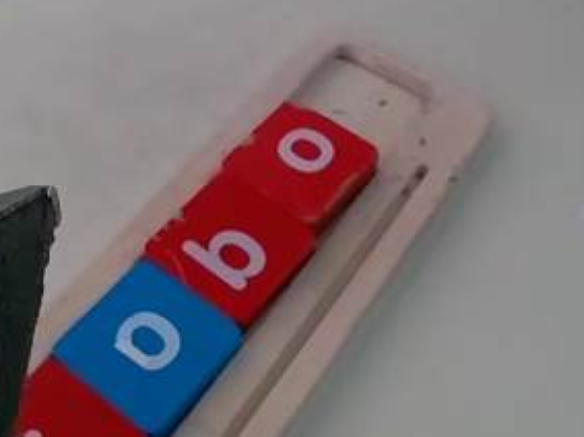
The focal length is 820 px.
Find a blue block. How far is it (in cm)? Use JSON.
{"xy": [149, 347], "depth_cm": 18.5}
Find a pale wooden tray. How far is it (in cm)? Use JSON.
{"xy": [424, 126], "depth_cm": 23.6}
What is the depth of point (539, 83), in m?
0.25
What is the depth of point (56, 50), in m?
0.25
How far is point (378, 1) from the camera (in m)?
0.27
